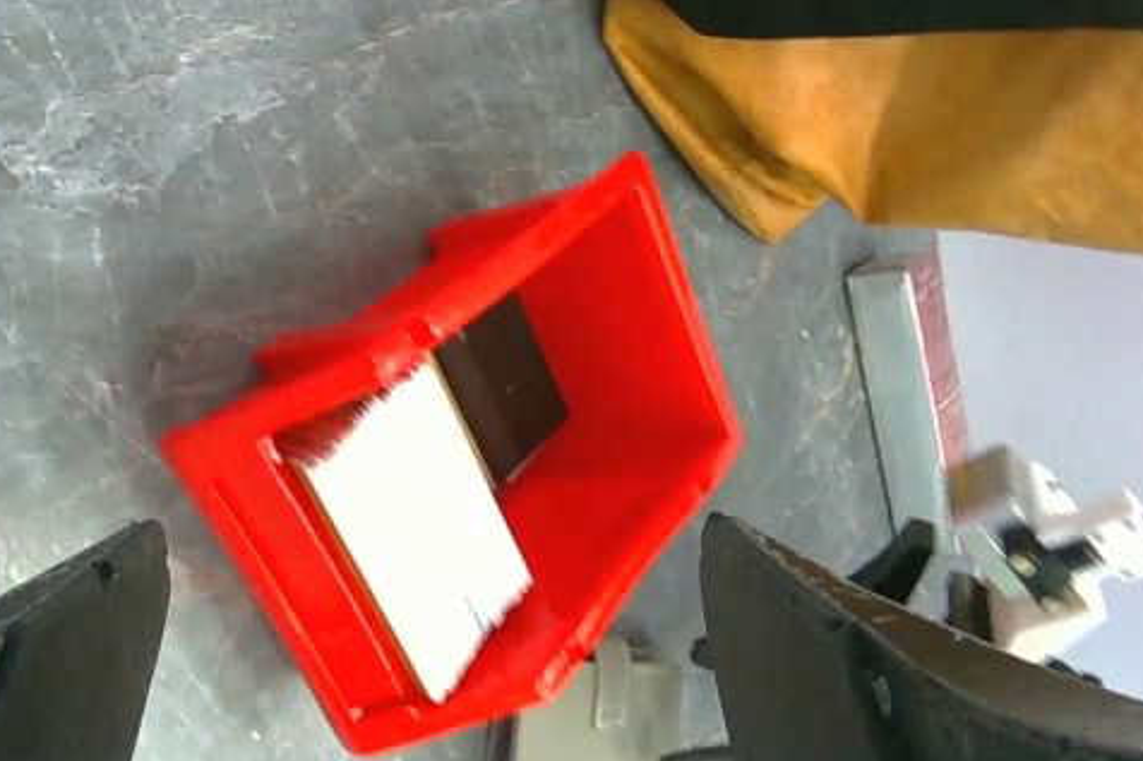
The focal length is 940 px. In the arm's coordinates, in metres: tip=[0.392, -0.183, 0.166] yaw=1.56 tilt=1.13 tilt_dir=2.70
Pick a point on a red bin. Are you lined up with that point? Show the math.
Red bin: at (647, 442)
Going straight down, the gripper lands at: (75, 533)
Error right in the image ≈ 0.204 m
Error up in the image ≈ 0.033 m
Image right, in the arm's axes = (cos(yaw), sin(yaw)) = (cos(1.56), sin(1.56)) = (0.011, 1.000)
Image up, in the arm's axes = (-sin(yaw), cos(yaw)) = (-1.000, 0.011)
Move = error right · image right + error up · image up = 0.204 · (0.011, 1.000) + 0.033 · (-1.000, 0.011) = (-0.031, 0.204) m
Goal = tip + move = (0.392, -0.183) + (-0.031, 0.204) = (0.361, 0.021) m
Distance to move = √((-0.031)² + 0.204²) = 0.206 m
Lined up (within 0.02 m)? 0.206 ≥ 0.02, so no
